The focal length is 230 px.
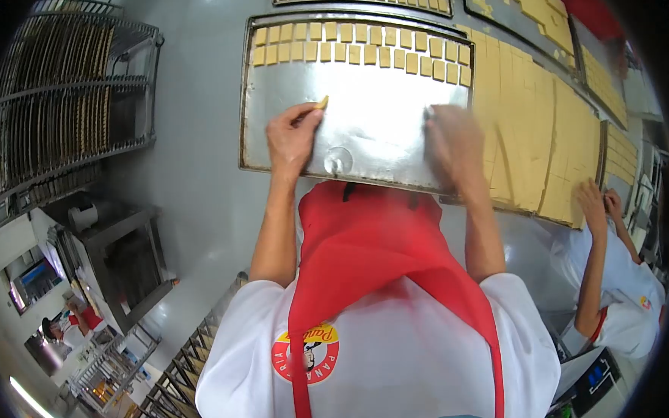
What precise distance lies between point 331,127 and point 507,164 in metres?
0.40

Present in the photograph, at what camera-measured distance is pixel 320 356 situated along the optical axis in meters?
0.18

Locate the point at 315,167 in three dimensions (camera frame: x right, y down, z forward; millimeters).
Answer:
(-36, -81, 451)

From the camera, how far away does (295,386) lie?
15.3 cm

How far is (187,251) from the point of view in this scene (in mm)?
2052

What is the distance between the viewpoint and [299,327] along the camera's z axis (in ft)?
0.69

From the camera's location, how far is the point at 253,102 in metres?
0.41

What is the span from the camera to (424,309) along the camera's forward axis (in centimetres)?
20.8

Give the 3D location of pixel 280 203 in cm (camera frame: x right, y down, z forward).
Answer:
(-8.5, -0.9, 36.0)

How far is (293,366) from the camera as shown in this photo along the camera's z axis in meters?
0.17

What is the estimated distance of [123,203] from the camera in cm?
154.8

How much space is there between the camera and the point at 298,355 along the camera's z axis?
18.1cm

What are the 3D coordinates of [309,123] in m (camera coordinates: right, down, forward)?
(-0.039, -0.138, 0.358)
